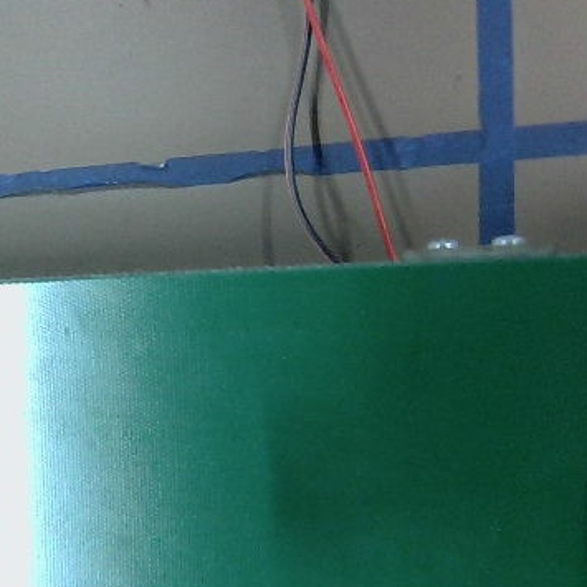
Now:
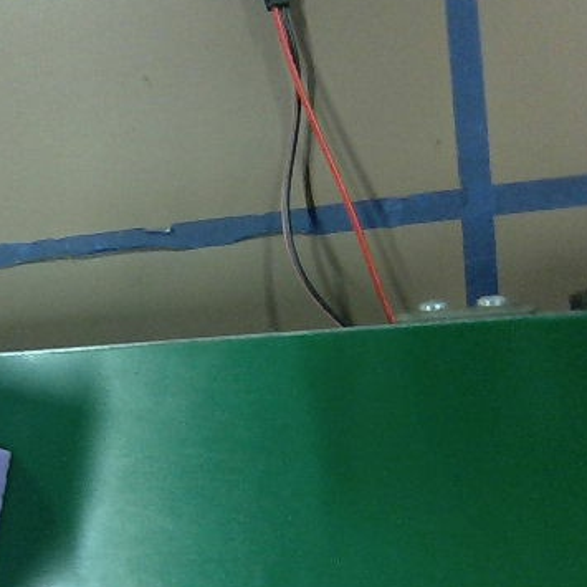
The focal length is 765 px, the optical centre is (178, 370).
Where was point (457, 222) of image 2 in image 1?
[473, 166]
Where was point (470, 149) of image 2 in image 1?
[492, 87]
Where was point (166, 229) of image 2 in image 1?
[160, 164]
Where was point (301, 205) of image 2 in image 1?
[306, 143]
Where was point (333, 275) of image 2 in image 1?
[336, 220]
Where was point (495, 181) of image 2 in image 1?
[517, 122]
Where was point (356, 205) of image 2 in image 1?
[366, 144]
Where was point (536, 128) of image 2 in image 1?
[565, 65]
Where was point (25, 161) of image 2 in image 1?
[13, 86]
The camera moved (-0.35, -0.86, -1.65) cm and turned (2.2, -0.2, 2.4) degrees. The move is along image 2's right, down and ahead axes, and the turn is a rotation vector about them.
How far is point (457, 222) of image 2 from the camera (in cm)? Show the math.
Match in image 1: (473, 166)
Lens distortion: small
Without the rotation = (473, 166) rotated by (-2.2, 0.2, -2.4) degrees = (465, 185)
Parallax in y = 185 - 222 = -37 px
Pixels from centre = 185 - 370 = -185 px
Depth = (focal length × move down - pixels from centre × move ahead) / parallax = (765 × (-0.86) - (-185) × (-1.65)) / (-37) = (-657.9 - 305.25) / (-37) = -963.15 / (-37) = 26.0 cm
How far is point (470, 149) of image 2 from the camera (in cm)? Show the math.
Match in image 1: (492, 87)
Lens distortion: small
Without the rotation = (492, 87) rotated by (-2.2, 0.2, -2.4) degrees = (479, 107)
Parallax in y = 107 - 149 = -42 px
Pixels from centre = 107 - 370 = -263 px
Depth = (focal length × move down - pixels from centre × move ahead) / parallax = (765 × (-0.86) - (-263) × (-1.65)) / (-42) = (-657.9 - 433.95) / (-42) = -1091.85 / (-42) = 26.0 cm
